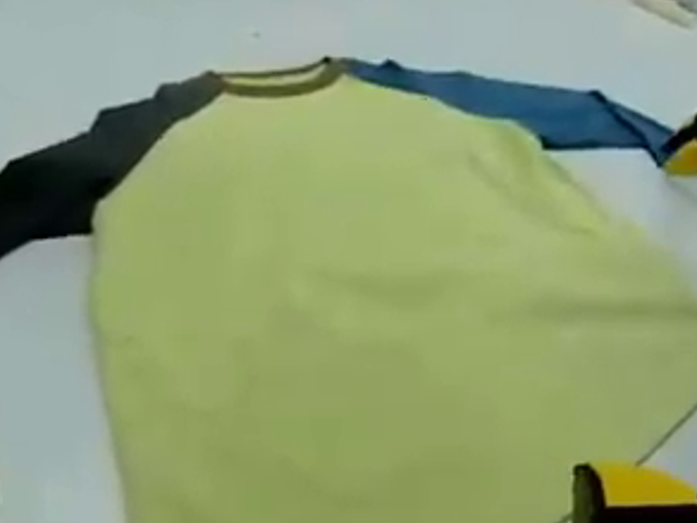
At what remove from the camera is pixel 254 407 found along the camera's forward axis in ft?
0.706

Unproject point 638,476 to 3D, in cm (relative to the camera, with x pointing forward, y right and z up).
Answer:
(9.3, 6.6, -4.8)

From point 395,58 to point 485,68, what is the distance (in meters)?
0.106

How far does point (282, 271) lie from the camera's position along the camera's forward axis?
275 millimetres

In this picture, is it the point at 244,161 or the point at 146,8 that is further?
the point at 146,8

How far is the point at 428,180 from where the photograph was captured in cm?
35.0

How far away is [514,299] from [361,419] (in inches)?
4.62

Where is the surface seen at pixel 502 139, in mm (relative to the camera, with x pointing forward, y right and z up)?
(397, 129, 99)

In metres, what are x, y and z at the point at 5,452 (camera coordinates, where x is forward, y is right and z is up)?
(0.179, -0.152, -0.089)

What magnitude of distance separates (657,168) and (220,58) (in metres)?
0.454

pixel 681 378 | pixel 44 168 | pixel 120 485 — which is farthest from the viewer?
pixel 44 168

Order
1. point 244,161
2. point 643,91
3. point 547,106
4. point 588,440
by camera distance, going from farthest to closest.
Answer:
point 643,91, point 547,106, point 244,161, point 588,440

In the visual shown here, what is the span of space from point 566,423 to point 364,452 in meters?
0.102

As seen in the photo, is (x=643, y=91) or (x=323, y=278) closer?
(x=323, y=278)

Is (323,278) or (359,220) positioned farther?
(359,220)

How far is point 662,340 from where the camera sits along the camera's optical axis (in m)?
0.265

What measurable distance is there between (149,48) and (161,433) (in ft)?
1.512

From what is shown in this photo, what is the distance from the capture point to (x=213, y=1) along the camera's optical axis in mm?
644

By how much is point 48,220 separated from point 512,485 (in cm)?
30.1

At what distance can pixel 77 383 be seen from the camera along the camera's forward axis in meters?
0.212

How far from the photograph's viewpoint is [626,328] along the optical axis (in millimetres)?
270

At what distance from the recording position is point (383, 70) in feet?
1.561

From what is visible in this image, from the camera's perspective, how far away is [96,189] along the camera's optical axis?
0.303 metres
